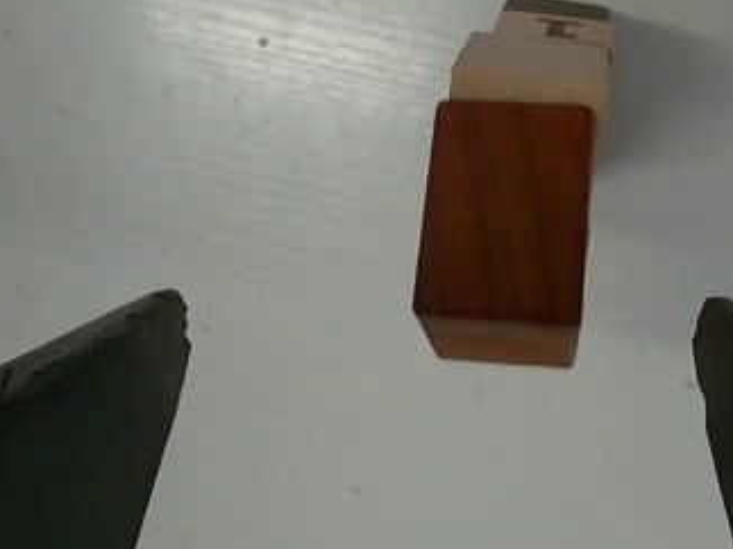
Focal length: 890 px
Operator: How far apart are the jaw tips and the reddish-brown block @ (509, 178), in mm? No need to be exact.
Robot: roughly 31 mm
